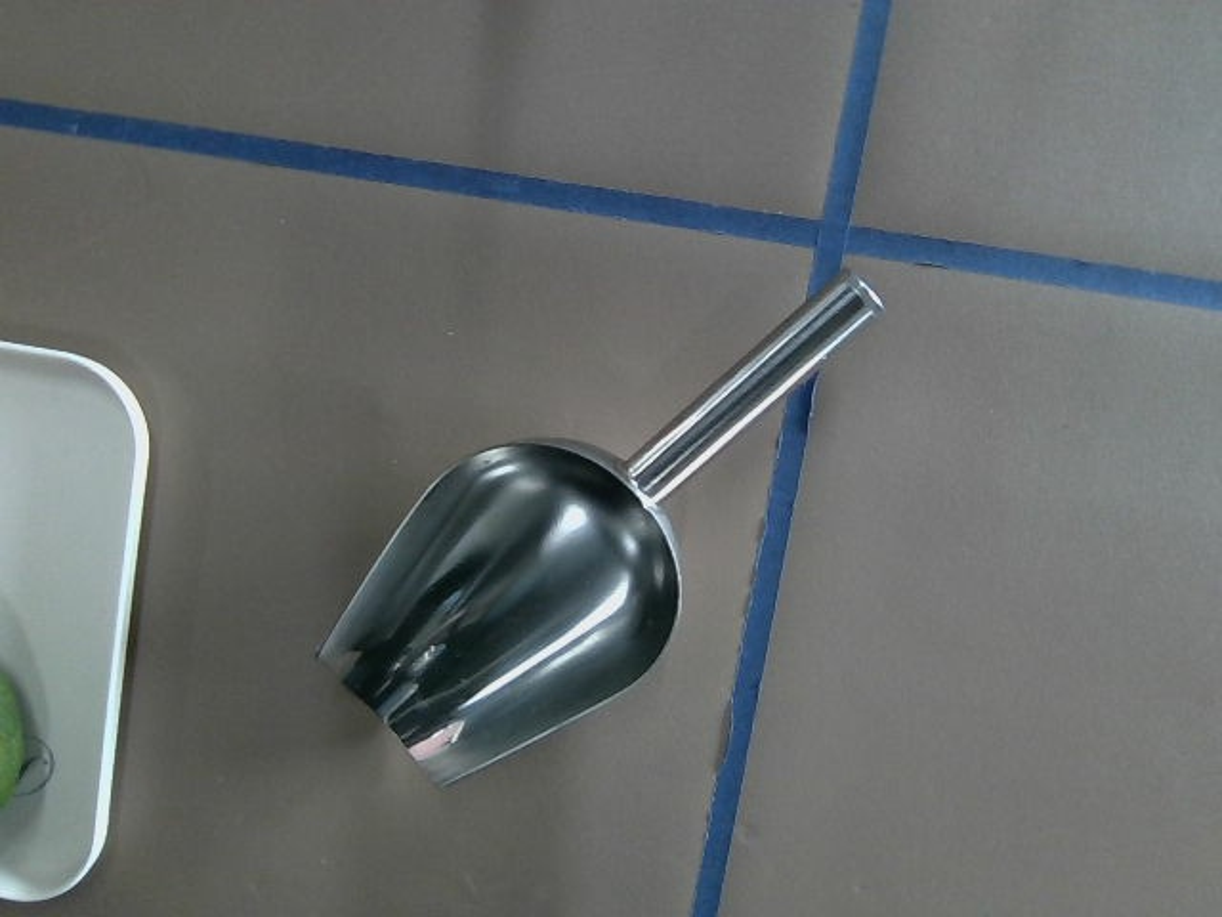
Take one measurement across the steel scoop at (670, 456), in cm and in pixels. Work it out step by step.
Actual size ≈ 23.6 cm
Edge pixels: (384, 721), (862, 279)
Apparent size = sqrt((862 - 384)^2 + (721 - 279)^2) = 651 px
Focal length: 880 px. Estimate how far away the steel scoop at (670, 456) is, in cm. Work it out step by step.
Distance = focal length * actual size / apparent size = 880 * 23.6 / 651 = 31.9 cm
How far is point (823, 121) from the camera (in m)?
0.317
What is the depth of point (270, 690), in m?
0.353
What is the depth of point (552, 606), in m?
0.312
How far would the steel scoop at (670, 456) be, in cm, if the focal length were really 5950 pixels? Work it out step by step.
Distance = focal length * actual size / apparent size = 5950 * 23.6 / 651 = 215.7 cm
